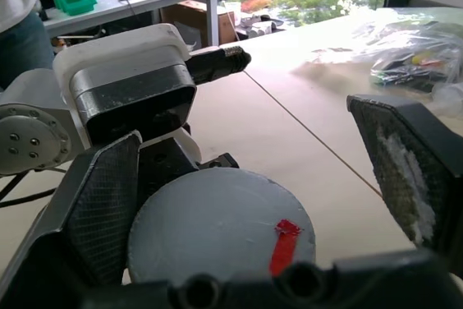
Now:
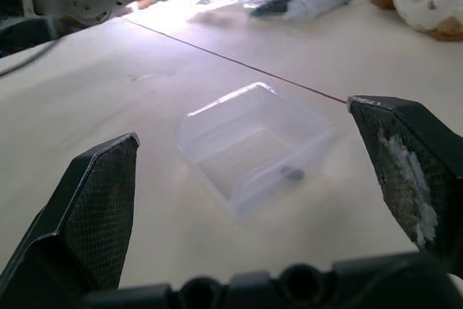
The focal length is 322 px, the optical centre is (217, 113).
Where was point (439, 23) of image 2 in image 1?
out of view
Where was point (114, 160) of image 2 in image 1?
on the gripper
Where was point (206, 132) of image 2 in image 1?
out of view
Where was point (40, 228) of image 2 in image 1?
on the gripper
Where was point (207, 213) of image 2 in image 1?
out of view
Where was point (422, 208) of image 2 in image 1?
on the gripper
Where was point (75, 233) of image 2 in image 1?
on the gripper
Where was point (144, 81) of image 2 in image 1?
hidden
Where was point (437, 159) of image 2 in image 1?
on the gripper
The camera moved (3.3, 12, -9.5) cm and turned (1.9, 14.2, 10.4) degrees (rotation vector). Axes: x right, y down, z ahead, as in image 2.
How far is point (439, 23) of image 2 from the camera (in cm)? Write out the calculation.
In image 1: out of view, so can't triangulate
Estimated depth ≈ 36.1 cm
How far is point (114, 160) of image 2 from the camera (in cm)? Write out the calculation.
In image 1: it moves with the camera, so can't triangulate
Estimated depth ≈ 8.4 cm
